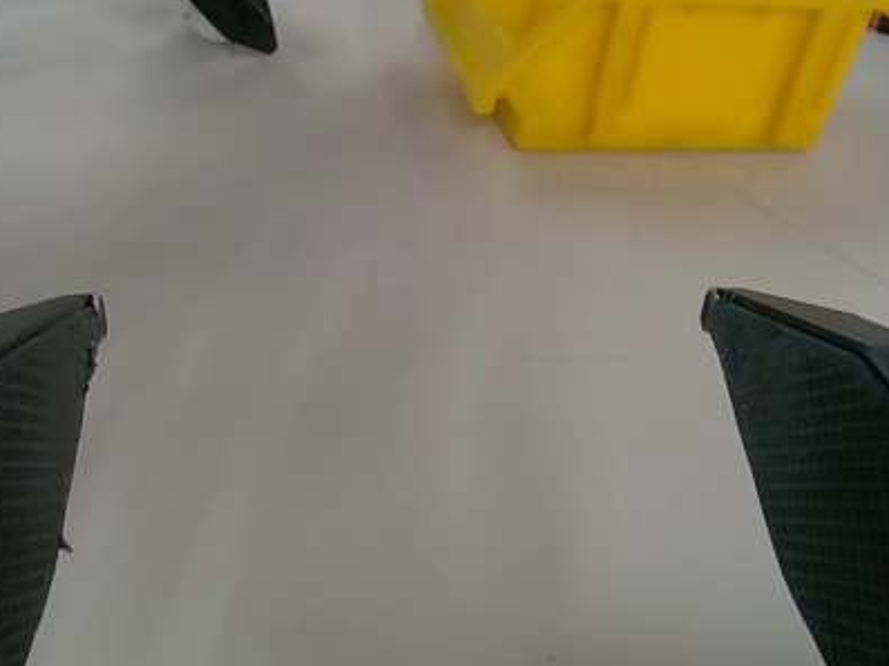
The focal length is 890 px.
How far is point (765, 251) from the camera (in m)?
0.335
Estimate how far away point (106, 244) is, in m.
0.307
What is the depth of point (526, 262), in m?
0.316
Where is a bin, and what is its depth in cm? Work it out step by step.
Position in the image: (668, 52)
Opposite edges: (434, 29), (870, 29)
Apparent size = 870 − 434 = 436 px
True size ≈ 18.9 cm
Distance from the camera = focal length × true size / apparent size = 890 × 18.9 / 436 = 38.6 cm
